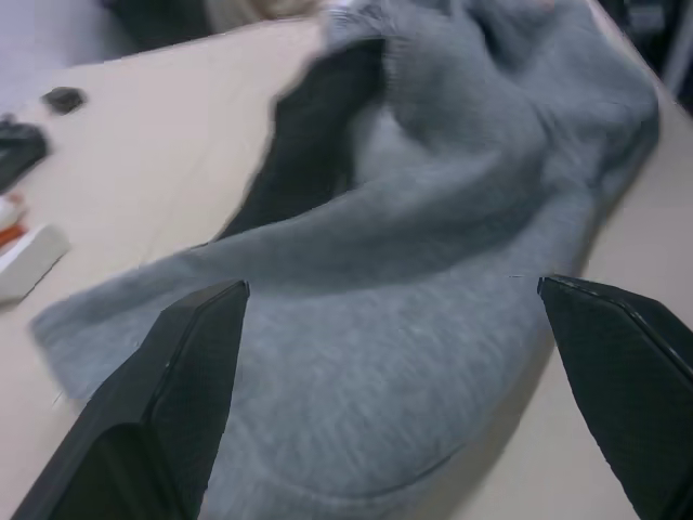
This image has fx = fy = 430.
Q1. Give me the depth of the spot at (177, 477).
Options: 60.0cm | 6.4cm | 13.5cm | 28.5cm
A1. 6.4cm

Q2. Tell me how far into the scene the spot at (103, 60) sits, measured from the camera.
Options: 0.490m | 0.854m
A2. 0.854m

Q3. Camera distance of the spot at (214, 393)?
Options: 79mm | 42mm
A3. 79mm

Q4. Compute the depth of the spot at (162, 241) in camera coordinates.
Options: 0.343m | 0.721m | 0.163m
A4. 0.343m

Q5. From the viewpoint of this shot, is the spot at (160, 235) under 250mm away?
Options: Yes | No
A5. No

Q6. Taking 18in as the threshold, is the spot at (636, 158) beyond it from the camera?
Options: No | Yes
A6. No

